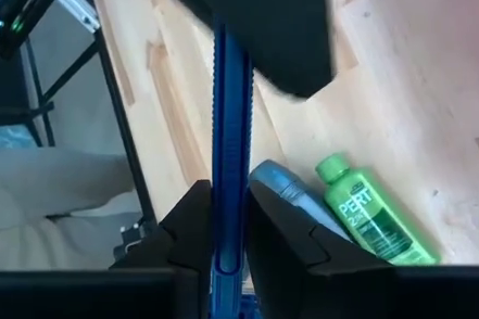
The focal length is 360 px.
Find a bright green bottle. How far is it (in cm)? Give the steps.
Pixel: (357, 199)
Endpoints: (352, 233), (393, 201)
Size in pixels = sqrt((393 - 352)^2 + (233 - 201)^2) = 52 px
True size: about 3.6 cm
Distance from the camera = focal length * true size / size in pixels = 360 * 3.6 / 52 = 24.9 cm
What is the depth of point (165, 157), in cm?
40.6
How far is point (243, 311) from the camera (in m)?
0.10
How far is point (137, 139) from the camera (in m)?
0.44
